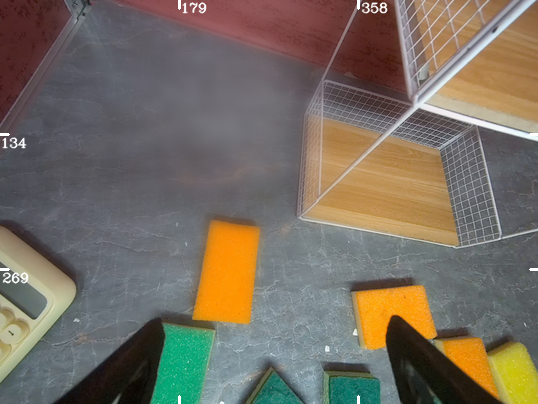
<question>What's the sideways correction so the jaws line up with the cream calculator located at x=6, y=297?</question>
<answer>I'd say 27.7 centimeters left.</answer>
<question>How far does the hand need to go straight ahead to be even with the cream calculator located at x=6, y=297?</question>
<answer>Looks like 11.1 centimeters.</answer>
